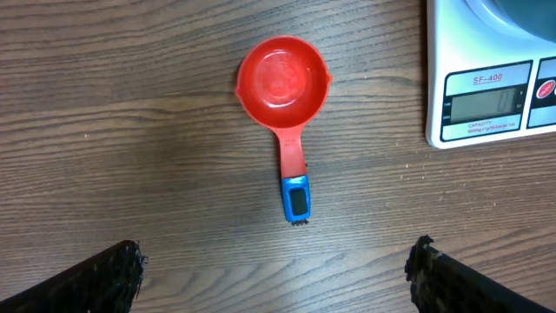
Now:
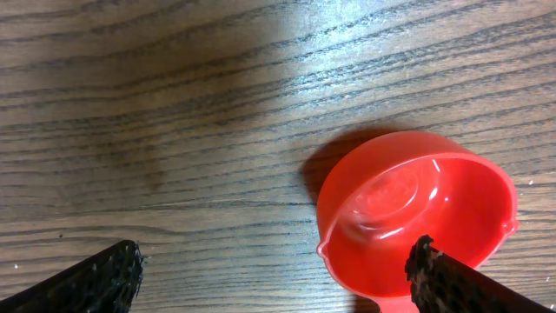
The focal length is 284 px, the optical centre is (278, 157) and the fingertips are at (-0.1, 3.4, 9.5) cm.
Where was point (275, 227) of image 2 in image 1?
[225, 107]
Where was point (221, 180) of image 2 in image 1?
[192, 79]
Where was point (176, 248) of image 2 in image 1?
[171, 122]
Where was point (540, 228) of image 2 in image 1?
[380, 106]
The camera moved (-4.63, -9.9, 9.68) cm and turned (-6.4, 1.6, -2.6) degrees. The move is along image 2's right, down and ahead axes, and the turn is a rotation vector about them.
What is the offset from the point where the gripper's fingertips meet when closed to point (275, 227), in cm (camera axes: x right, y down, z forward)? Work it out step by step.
In image 1: (225, 107)
Lens distortion: small
Without the rotation = (225, 107) rotated by (6.4, -1.6, 2.6) degrees = (218, 70)
Parallax in y = 70 - 227 = -157 px
Pixels from centre = 70 - 157 = -87 px
Depth = (focal length × move down - pixels from centre × move ahead) / parallax = (284 × (-9.9) - (-87) × 9.68) / (-157) = (-2811.6 - (-842.16)) / (-157) = -1969.44 / (-157) = 12.5 cm
Right of the camera = (x - centre x) × depth / focal length = (275 - 278) × 12.5 / 284 = -0.1 cm
Down from the camera = (y - centre y) × depth / focal length = (227 - 157) × 12.5 / 284 = 3.1 cm
Offset = (right, down, depth) - fingertips = (-0.1, 3.1, 12.5) - (-0.1, 3.4, 9.5) = (0.0, -0.3, 3.0) cm
Between the fingers? no
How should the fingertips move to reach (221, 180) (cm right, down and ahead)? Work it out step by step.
In image 1: (192, 79)
Lens distortion: small
Without the rotation = (192, 79) rotated by (6.4, -1.6, 2.6) degrees = (184, 39)
Parallax in y = 39 - 180 = -141 px
Pixels from centre = 39 - 157 = -118 px
Depth = (focal length × move down - pixels from centre × move ahead) / parallax = (284 × (-9.9) - (-118) × 9.68) / (-141) = (-2811.6 - (-1142.24)) / (-141) = -1669.36 / (-141) = 11.8 cm
Right of the camera = (x - centre x) × depth / focal length = (221 - 278) × 11.8 / 284 = -2.4 cm
Down from the camera = (y - centre y) × depth / focal length = (180 - 157) × 11.8 / 284 = 1.0 cm
Offset = (right, down, depth) - fingertips = (-2.4, 1.0, 11.8) - (-0.1, 3.4, 9.5) = (-2.3, -2.4, 2.3) cm
Between the fingers? no
